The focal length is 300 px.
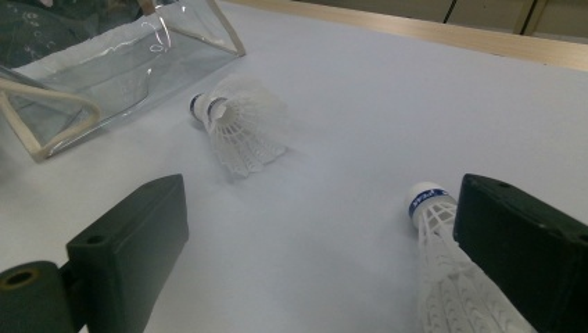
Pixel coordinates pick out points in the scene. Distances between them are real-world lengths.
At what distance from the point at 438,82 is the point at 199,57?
28.7 centimetres

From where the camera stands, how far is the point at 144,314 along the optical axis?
7.0 centimetres

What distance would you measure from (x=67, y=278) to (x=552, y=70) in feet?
1.212

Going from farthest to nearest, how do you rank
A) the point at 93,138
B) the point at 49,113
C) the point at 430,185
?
the point at 49,113 > the point at 93,138 > the point at 430,185

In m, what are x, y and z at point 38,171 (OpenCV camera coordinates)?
(-0.230, 0.005, 0.269)

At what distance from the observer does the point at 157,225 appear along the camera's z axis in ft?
0.252

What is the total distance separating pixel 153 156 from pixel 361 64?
228 millimetres

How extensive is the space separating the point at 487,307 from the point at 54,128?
15.35 inches

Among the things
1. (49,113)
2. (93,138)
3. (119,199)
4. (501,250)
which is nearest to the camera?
(501,250)

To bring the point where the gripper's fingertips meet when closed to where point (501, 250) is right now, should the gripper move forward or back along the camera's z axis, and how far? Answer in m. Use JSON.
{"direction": "back", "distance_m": 0.032}

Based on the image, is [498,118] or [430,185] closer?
[430,185]

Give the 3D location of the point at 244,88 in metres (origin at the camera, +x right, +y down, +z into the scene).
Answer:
(-0.038, -0.061, 0.237)

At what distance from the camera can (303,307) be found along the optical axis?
0.157m

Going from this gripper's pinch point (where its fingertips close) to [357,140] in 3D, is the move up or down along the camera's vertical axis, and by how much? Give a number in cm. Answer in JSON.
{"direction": "up", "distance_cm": 2.7}

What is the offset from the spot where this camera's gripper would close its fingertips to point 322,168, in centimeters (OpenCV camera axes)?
(1.3, -0.5, 11.3)

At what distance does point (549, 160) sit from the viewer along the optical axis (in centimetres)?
20.3

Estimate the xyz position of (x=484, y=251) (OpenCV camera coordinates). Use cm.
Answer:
(5.6, 2.5, 8.7)

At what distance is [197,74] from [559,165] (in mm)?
349

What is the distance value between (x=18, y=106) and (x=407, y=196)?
0.429 meters

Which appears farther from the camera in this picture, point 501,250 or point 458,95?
point 458,95

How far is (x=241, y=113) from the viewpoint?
0.783 feet

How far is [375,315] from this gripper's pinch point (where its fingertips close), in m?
0.084

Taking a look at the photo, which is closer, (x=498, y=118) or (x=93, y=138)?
(x=498, y=118)

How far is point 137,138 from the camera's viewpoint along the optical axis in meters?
0.284

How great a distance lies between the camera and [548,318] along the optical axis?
67 mm

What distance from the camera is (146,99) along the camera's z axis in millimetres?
332

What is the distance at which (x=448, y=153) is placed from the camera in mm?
220
